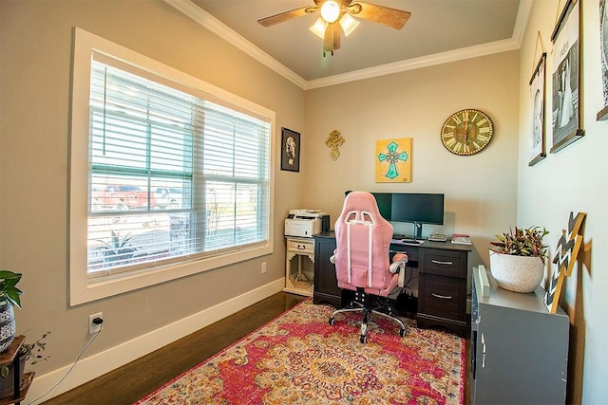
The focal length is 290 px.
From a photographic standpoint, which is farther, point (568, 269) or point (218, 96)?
point (218, 96)

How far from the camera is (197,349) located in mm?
2246

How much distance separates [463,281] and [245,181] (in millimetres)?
2246

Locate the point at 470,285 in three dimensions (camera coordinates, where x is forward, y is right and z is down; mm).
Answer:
(2973, 1687, 836)

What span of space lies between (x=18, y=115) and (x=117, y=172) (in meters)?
0.56

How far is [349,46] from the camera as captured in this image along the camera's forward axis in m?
3.00

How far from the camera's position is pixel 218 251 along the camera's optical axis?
9.12ft

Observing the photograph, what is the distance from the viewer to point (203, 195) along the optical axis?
2.62m

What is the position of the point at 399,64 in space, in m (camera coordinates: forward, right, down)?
(3.35, 1.09, -1.58)

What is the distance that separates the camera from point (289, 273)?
3.73 m

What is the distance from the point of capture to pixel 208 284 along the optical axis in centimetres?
268

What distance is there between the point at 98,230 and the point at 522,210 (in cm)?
329

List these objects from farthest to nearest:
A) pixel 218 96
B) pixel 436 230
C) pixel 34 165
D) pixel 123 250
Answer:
pixel 436 230, pixel 218 96, pixel 123 250, pixel 34 165

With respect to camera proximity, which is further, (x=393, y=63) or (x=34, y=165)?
(x=393, y=63)

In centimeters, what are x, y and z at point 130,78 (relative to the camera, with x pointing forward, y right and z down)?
(205, -121, -87)

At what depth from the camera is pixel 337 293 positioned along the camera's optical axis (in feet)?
10.1

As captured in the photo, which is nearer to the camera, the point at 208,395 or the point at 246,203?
the point at 208,395

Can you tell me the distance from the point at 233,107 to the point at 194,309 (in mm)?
1898

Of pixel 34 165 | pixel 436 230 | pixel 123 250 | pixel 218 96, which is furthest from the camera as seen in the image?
pixel 436 230

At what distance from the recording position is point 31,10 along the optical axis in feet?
5.17

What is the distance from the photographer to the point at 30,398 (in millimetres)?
1608

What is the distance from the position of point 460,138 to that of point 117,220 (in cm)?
320

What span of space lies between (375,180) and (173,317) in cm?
254
